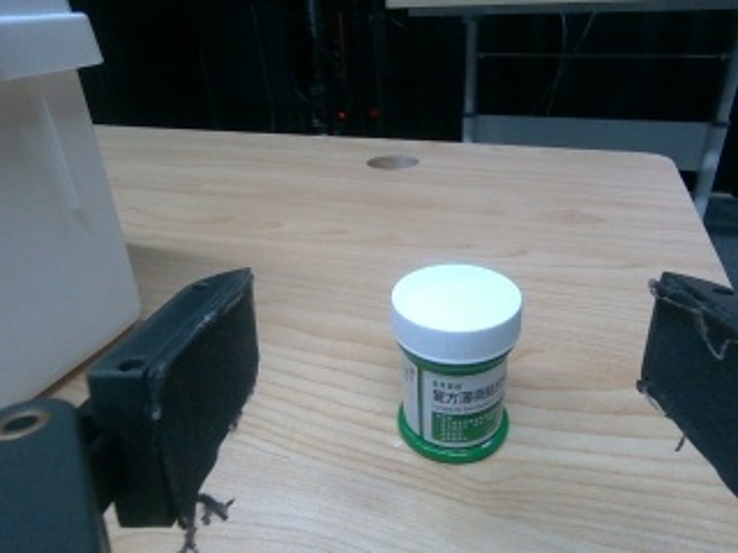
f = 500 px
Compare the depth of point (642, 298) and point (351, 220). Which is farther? point (351, 220)
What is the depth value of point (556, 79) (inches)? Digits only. 73.9
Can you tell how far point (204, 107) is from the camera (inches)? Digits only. 82.5
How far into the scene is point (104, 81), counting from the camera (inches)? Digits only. 82.9
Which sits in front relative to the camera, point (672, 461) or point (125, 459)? point (125, 459)
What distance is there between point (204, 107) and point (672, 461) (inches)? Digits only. 87.3
